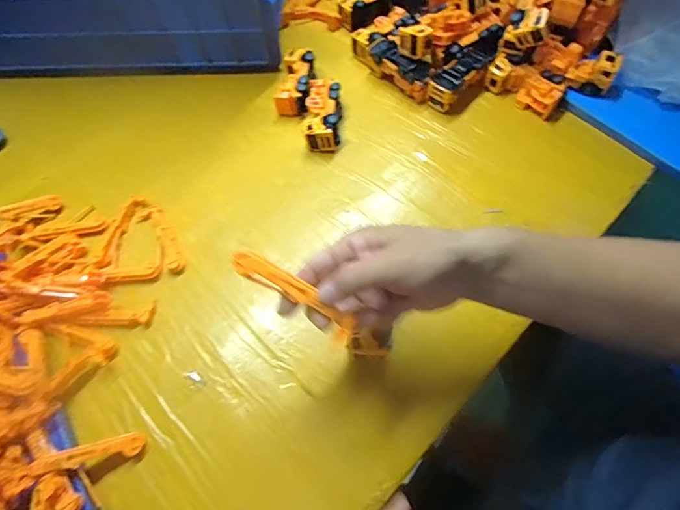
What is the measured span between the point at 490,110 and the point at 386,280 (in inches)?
15.88

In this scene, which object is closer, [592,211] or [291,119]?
[592,211]

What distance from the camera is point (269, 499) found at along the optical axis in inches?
13.47

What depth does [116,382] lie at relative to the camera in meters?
0.399

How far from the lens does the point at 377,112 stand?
22.06 inches

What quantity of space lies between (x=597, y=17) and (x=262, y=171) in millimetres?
499

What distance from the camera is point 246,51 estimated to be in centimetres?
56.8

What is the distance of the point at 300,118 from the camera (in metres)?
0.551

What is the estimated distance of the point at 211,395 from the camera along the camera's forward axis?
1.268 ft

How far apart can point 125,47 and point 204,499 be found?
23.81 inches

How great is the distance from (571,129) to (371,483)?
50.0cm

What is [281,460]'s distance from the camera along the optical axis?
355mm

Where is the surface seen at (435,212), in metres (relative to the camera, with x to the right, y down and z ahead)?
(0.114, -0.051, 0.468)

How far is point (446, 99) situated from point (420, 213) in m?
0.178

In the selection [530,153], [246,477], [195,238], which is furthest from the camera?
[530,153]

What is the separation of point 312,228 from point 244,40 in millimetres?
303

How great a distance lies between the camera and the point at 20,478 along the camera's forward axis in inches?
12.60

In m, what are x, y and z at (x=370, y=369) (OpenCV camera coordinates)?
(0.031, 0.116, 0.397)

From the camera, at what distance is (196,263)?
45.3 cm

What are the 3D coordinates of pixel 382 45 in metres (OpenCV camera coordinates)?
(0.062, -0.305, 0.568)

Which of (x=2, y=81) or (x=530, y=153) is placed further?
(x=2, y=81)

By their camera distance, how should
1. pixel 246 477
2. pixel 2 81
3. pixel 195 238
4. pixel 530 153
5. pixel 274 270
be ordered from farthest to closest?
1. pixel 2 81
2. pixel 530 153
3. pixel 195 238
4. pixel 246 477
5. pixel 274 270
